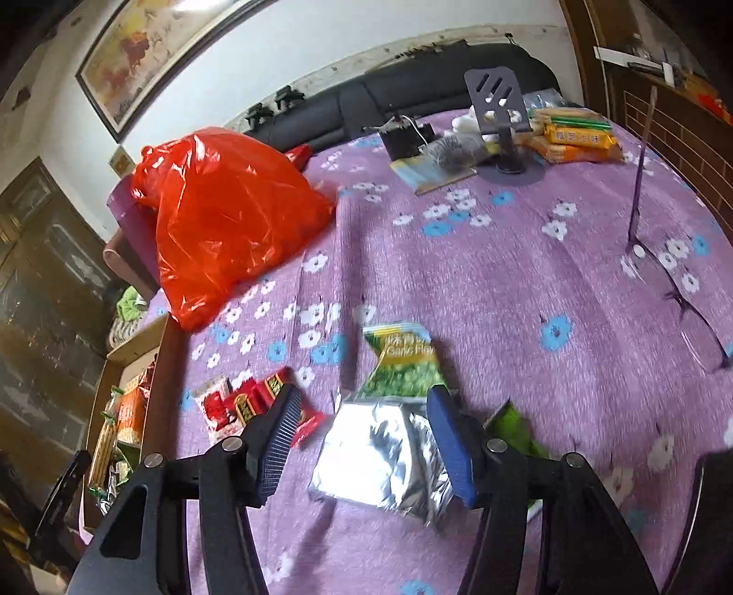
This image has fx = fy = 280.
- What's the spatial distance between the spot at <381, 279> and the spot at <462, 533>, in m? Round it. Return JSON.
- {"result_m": 0.19}
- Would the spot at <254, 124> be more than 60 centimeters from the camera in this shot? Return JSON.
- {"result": true}
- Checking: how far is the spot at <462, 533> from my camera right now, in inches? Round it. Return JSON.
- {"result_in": 4}
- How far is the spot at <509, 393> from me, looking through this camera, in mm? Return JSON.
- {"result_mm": 140}
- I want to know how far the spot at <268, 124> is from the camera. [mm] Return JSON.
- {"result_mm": 1208}
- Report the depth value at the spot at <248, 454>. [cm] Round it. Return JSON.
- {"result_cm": 7}
